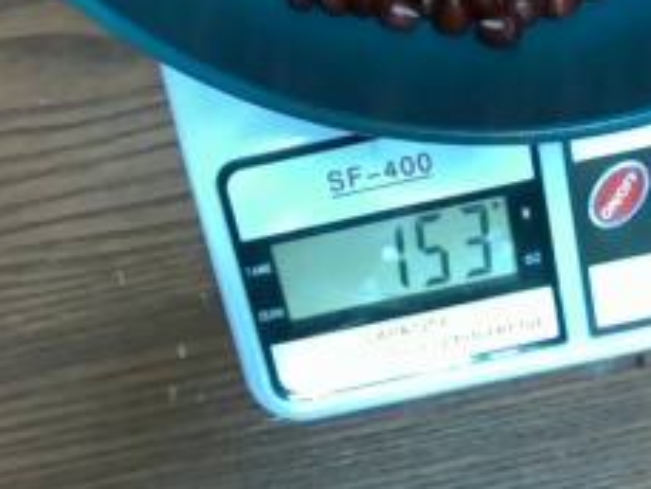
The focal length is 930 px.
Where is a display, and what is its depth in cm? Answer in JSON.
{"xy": [439, 248], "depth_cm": 20.5}
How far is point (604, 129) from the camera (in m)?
0.119
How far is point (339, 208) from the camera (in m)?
0.200
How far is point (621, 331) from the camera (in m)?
0.214
